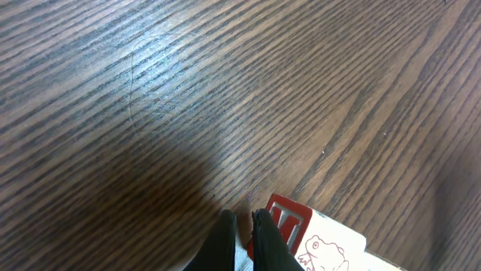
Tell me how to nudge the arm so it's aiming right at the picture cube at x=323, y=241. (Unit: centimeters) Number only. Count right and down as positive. 3.1, 0.1
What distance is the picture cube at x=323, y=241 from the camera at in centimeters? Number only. 8.8
